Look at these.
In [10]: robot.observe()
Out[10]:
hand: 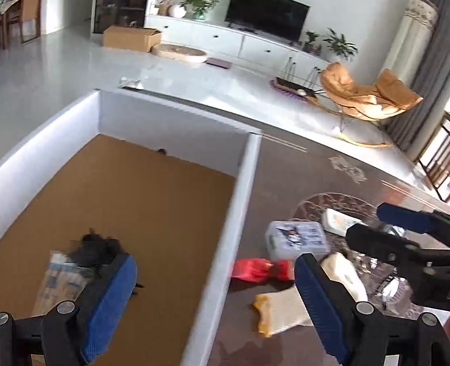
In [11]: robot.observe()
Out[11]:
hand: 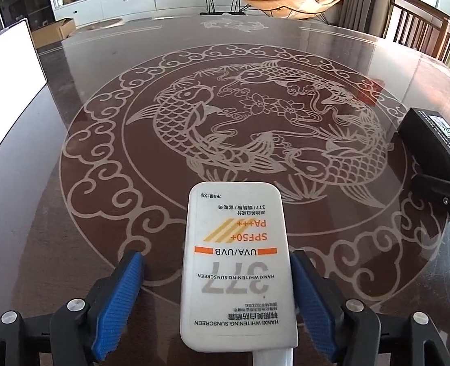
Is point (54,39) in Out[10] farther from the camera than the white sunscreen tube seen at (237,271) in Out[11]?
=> Yes
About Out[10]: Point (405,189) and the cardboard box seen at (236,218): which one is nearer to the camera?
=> The cardboard box seen at (236,218)
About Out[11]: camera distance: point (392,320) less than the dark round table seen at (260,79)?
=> Yes
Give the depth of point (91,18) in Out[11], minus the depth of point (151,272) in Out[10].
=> 1.71m
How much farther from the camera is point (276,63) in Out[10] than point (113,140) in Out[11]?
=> 2.33m
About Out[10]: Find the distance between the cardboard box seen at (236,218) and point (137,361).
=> 0.19m
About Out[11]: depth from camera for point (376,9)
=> 1.66m
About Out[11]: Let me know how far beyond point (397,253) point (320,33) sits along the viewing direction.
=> 0.25m
